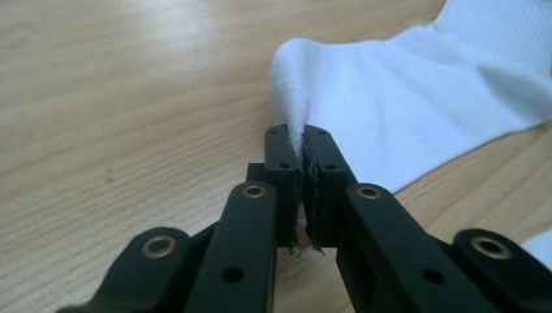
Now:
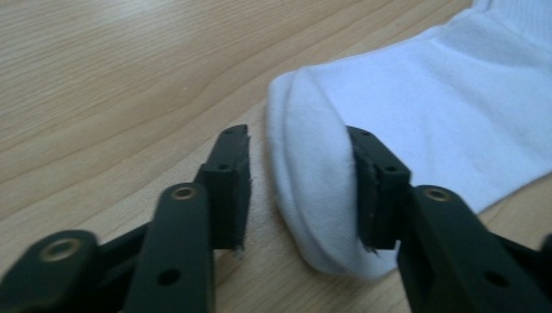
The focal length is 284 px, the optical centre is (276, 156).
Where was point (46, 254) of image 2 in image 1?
on the gripper
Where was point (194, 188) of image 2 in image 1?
on the gripper
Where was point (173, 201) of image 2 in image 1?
on the gripper
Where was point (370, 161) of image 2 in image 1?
on the gripper
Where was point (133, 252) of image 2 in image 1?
on the gripper
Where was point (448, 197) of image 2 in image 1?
on the gripper
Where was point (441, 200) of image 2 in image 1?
on the gripper
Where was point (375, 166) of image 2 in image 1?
on the gripper
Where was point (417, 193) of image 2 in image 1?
on the gripper
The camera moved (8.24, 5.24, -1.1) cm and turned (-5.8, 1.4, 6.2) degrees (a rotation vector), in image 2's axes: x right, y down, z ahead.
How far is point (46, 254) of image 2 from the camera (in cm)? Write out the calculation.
Match in image 1: it moves with the camera, so can't triangulate
Depth ≈ 5.5 cm
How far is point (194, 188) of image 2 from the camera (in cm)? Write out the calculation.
Match in image 1: it moves with the camera, so can't triangulate
Depth ≈ 7.5 cm
